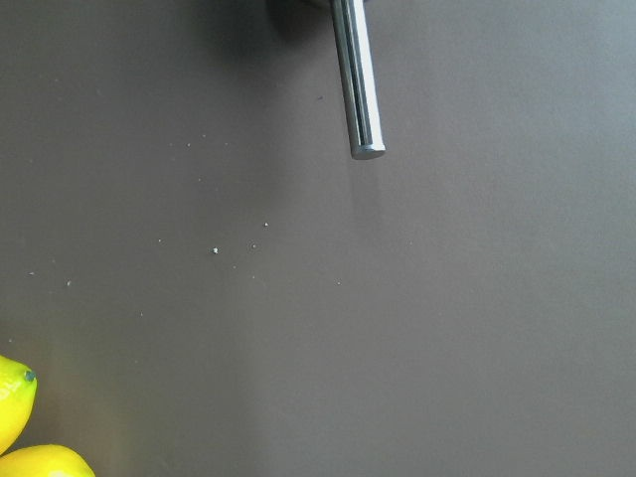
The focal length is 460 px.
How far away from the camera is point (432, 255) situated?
0.30 m

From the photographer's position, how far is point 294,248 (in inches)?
11.72

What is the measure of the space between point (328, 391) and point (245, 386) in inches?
2.12

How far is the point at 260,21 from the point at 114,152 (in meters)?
0.13

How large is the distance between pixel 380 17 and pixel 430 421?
264 mm

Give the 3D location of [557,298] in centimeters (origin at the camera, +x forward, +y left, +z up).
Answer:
(29.9, -15.5, -4.0)

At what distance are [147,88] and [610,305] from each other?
13.04 inches

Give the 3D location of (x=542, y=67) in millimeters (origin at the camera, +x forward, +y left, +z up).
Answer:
(295, -143, 109)

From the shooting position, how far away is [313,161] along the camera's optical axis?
0.30 m

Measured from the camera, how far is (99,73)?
0.967ft

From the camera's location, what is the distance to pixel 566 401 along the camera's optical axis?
30.0cm

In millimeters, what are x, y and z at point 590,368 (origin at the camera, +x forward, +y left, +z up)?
(300, -178, -86)

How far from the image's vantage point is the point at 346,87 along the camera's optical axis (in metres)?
0.25

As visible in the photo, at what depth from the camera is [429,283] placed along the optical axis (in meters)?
0.30

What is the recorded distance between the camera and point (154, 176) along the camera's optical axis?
0.30 m

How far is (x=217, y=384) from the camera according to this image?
30.0 centimetres

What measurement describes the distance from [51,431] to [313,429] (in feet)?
0.56

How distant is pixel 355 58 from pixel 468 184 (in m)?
0.11
